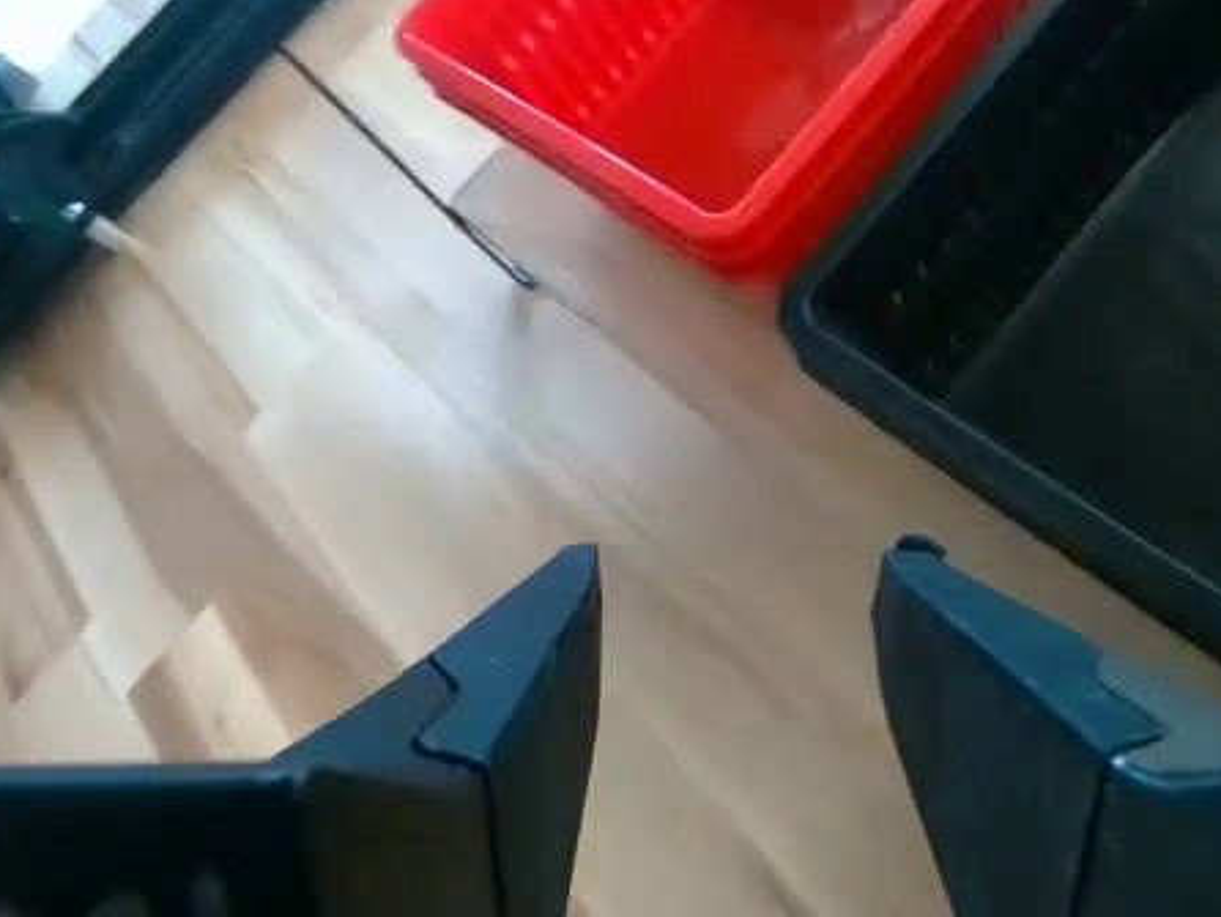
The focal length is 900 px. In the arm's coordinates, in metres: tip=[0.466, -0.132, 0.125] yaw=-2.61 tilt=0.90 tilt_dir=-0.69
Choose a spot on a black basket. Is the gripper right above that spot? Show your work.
Black basket: pixel (1164, 291)
Where the gripper would land: (916, 729)
Gap right in the picture ≈ 0.078 m
Gap up in the picture ≈ 0.103 m
Picture right, in the arm's axes = (cos(yaw), sin(yaw)) = (cos(-2.61), sin(-2.61)) = (-0.862, -0.507)
Picture up, in the arm's axes = (-sin(yaw), cos(yaw)) = (0.507, -0.862)
Move = gap right · picture right + gap up · picture up = 0.078 · (-0.862, -0.507) + 0.103 · (0.507, -0.862) = (-0.015, -0.128) m
Goal = tip + move = (0.466, -0.132) + (-0.015, -0.128) = (0.451, -0.260) m
Length of the move = √((-0.015)² + (-0.128)²) = 0.129 m
Lined up (within 0.02 m)? 0.129 ≥ 0.02, so no
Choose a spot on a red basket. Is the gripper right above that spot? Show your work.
Red basket: pixel (713, 67)
Where the gripper would land: (916, 729)
Gap right in the picture ≈ -0.033 m
Gap up in the picture ≈ 0.202 m
Picture right, in the arm's axes = (cos(yaw), sin(yaw)) = (cos(-2.61), sin(-2.61)) = (-0.862, -0.507)
Picture up, in the arm's axes = (-sin(yaw), cos(yaw)) = (0.507, -0.862)
Move = gap right · picture right + gap up · picture up = -0.033 · (-0.862, -0.507) + 0.202 · (0.507, -0.862) = (0.131, -0.157) m
Goal = tip + move = (0.466, -0.132) + (0.131, -0.157) = (0.597, -0.289) m
Length of the move = √(0.131² + (-0.157)²) = 0.204 m
Lined up (within 0.02 m)? 0.204 ≥ 0.02, so no
